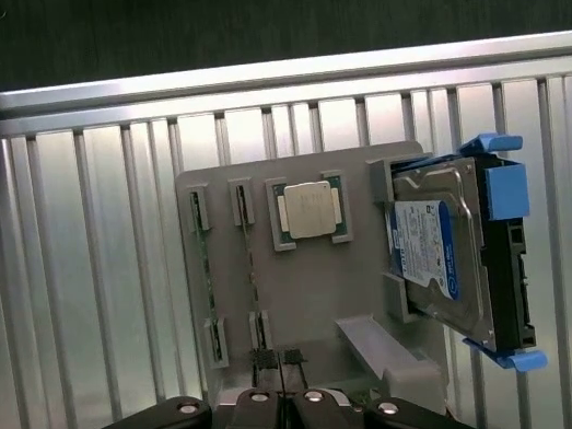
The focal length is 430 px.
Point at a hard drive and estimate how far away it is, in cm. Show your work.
Position in the image: (458, 210)
Edge pixels: (455, 156), (463, 334)
Size in the image = √((463 - 455)² + (334 - 156)²) = 178 px
Physical size ≈ 10.3 cm
Distance = focal length × physical size / size in the image = 430 × 10.3 / 178 = 24.9 cm
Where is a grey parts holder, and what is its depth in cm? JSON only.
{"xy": [286, 288], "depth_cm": 36.2}
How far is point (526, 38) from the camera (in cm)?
36.8
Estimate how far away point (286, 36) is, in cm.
121.0
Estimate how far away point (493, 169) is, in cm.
20.8
